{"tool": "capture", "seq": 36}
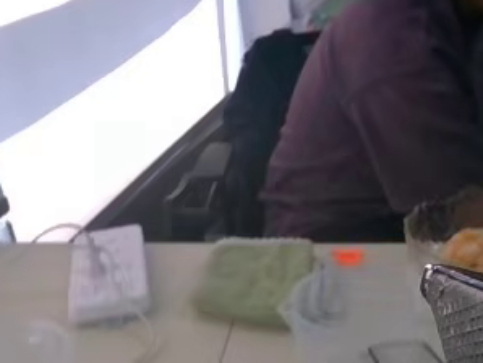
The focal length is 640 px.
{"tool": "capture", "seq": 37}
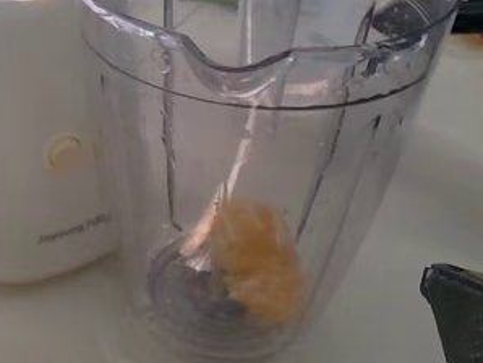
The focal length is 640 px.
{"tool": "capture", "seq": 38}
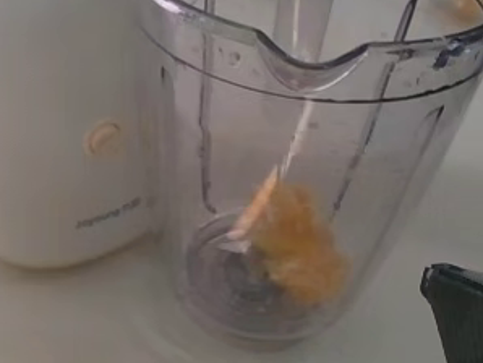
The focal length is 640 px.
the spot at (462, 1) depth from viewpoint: 0.247m
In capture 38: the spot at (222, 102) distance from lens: 0.205m
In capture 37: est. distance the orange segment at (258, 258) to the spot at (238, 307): 0.034m
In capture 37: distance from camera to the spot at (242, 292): 0.273m
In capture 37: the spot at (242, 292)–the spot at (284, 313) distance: 0.030m
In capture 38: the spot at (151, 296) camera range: 0.332m
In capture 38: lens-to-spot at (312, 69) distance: 0.186m
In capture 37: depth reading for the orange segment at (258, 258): 0.257m
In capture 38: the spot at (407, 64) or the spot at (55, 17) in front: the spot at (407, 64)
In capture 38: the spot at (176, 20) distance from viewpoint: 0.191m
